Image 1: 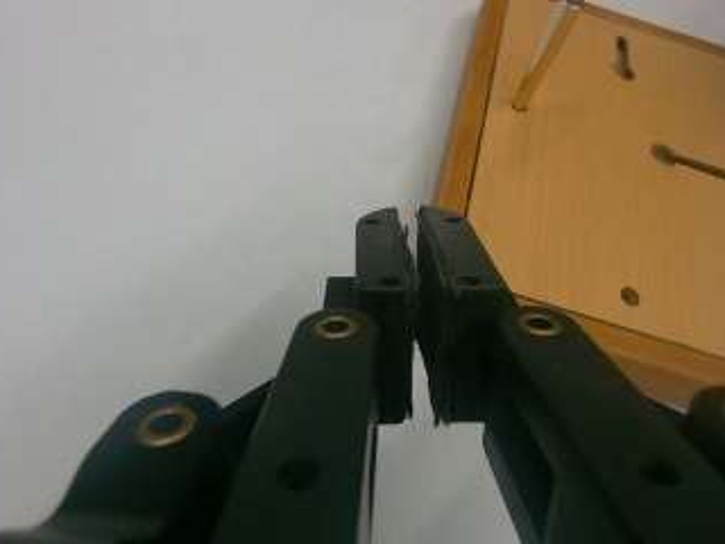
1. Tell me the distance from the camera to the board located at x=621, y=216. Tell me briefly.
Somewhere near 18.2 cm.
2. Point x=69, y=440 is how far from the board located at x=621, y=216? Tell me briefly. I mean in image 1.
Approximately 19.1 cm.
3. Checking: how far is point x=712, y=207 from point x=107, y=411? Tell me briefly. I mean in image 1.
I'd say 22.0 cm.
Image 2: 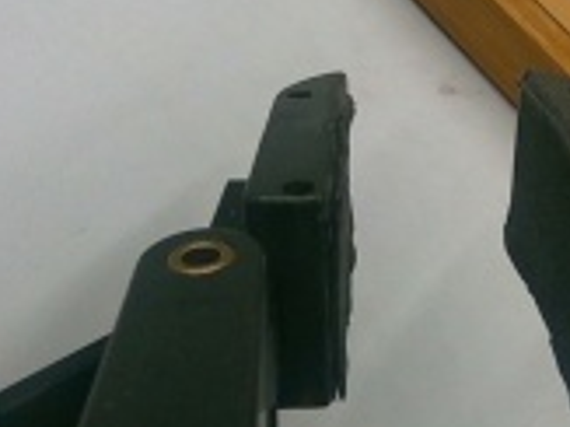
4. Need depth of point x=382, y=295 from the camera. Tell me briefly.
It's 14.8 cm away.
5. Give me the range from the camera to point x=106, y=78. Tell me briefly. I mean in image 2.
Roughly 16.4 cm from the viewpoint.
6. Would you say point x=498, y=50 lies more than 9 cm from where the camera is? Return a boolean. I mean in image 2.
True
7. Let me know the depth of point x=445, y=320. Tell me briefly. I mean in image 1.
Roughly 8.6 cm from the viewpoint.
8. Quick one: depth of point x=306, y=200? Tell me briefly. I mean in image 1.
Its depth is about 17.0 cm.
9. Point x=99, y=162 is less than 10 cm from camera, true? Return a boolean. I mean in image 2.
False
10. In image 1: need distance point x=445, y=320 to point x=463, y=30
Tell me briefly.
Just about 19.8 cm.
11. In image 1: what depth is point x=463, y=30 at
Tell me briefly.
I'd estimate 23.5 cm.
